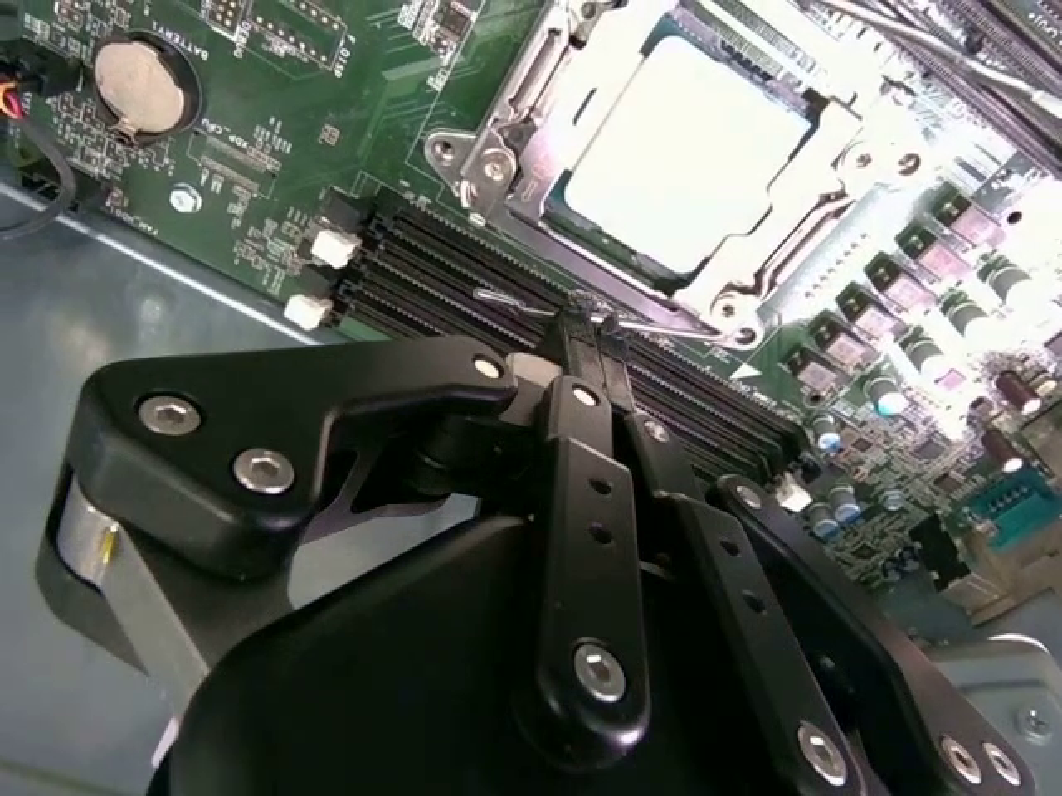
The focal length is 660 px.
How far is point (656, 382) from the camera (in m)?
0.190
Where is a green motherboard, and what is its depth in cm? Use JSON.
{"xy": [284, 150], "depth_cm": 16.0}
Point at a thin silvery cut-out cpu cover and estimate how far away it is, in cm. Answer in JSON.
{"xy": [767, 232], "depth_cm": 15.9}
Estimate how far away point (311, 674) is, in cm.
5.8
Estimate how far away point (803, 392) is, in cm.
19.2
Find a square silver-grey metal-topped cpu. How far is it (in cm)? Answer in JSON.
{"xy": [691, 143], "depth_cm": 14.6}
